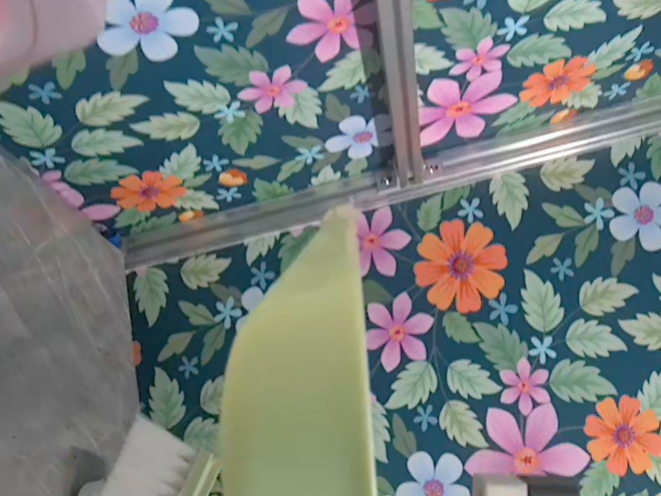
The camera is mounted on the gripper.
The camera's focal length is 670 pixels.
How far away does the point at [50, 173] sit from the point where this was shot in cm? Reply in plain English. The camera is 76.4 cm from the point at [50, 173].
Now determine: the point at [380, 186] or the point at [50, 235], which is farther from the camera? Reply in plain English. The point at [380, 186].
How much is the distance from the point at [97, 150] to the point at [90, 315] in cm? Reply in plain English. About 16.7 cm apart.
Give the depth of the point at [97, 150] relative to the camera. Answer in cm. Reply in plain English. 74.5 cm, roughly.
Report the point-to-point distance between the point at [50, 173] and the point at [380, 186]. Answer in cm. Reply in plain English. Approximately 39.9 cm.
